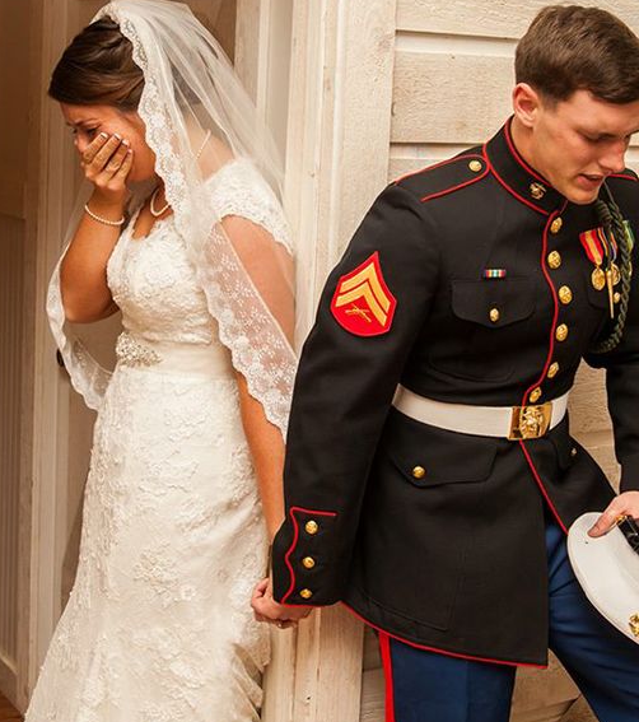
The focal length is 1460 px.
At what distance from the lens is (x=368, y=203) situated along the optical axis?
223 cm

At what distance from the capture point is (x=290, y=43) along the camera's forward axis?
91.9 inches

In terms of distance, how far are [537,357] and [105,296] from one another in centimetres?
83

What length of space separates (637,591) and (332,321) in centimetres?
57

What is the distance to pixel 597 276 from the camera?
2161mm

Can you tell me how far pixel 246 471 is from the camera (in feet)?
7.97

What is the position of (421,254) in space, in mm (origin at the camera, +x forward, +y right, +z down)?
(2027, 142, -148)

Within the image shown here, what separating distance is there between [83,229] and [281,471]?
572mm

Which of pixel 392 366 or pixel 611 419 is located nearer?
pixel 392 366

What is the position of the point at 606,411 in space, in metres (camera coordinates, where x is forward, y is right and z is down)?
(2.60, 0.51, 0.09)

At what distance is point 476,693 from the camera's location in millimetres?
2155

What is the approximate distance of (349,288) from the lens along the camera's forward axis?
6.69 feet

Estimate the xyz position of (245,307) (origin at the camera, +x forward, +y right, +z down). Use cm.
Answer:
(228, -12, -8)

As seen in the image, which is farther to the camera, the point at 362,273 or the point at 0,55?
the point at 0,55

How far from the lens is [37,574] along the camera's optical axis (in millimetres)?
3551

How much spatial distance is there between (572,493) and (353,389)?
41 cm

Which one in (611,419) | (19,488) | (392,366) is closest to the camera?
(392,366)

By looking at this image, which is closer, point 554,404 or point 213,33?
point 554,404

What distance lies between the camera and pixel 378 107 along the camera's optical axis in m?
2.20

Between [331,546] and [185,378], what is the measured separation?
0.46 metres

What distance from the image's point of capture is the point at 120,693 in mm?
2457

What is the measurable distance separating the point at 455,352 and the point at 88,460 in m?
1.44

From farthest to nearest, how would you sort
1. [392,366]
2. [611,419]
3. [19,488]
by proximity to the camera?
[19,488] > [611,419] > [392,366]
